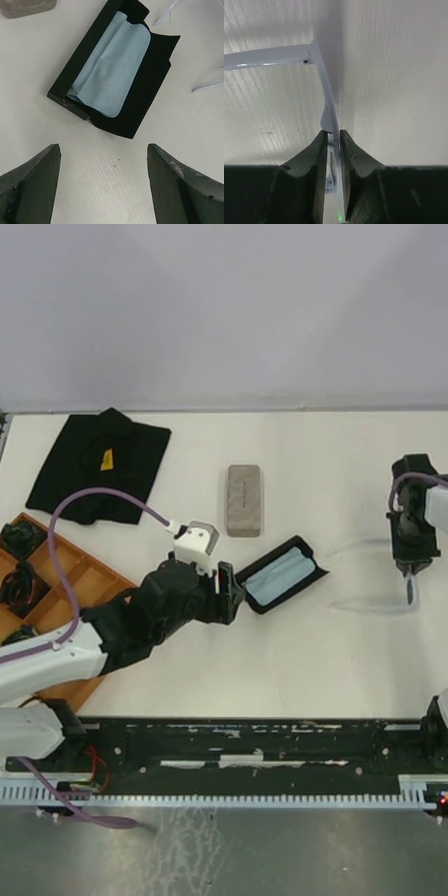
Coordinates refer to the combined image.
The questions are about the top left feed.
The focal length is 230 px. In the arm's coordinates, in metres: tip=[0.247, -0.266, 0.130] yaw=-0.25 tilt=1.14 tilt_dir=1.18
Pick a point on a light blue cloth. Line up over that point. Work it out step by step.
Light blue cloth: pixel (111, 66)
Spot straight below the gripper: (74, 159)
Gap right in the picture: about 0.042 m
Gap up in the picture: about 0.112 m
Picture right, in the arm's axes = (cos(yaw), sin(yaw)) = (cos(-0.25), sin(-0.25)) = (0.969, -0.247)
Picture up, in the arm's axes = (-sin(yaw), cos(yaw)) = (0.247, 0.969)
Move = gap right * picture right + gap up * picture up = 0.042 * (0.969, -0.247) + 0.112 * (0.247, 0.969) = (0.068, 0.098) m
Target = tip + move = (0.247, -0.266) + (0.068, 0.098) = (0.315, -0.168) m
Length of the move = sqrt(0.068^2 + 0.098^2) = 0.119 m
Lined up to begin with (within 0.02 m)? 0.119 >= 0.02, so no
